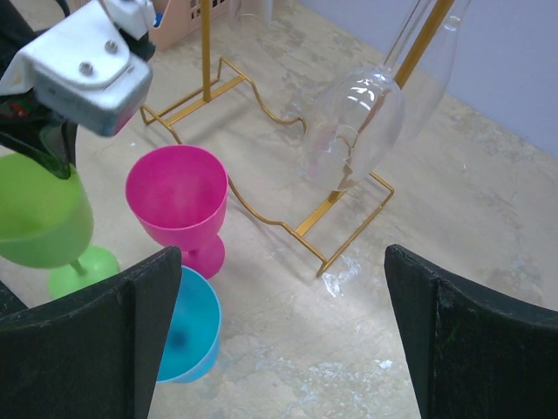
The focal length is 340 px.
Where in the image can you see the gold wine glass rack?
(261, 100)

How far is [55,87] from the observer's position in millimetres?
155

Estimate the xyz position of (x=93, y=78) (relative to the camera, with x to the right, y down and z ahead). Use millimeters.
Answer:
(-87, -62, 154)

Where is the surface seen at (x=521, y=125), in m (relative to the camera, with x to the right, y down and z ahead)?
(0.428, -0.160, 0.610)

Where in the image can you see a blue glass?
[186, 327]

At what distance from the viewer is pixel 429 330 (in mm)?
103

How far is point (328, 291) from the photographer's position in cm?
43.5

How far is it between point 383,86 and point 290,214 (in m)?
0.265

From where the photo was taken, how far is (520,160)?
0.594 metres

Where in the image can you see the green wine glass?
(37, 218)

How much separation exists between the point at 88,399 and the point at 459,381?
0.091 m

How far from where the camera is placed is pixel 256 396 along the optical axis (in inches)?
14.52

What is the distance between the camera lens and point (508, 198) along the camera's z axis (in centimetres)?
55.0

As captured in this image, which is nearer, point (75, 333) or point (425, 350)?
point (75, 333)

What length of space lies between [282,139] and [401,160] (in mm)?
195

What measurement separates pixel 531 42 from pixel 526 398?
2.114 feet

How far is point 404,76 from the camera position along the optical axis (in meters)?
0.276

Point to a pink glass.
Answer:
[178,196]

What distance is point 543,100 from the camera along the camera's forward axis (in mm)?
566

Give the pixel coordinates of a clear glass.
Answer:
(357, 122)

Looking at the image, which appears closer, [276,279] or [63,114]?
[63,114]

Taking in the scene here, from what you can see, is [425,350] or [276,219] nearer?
[425,350]
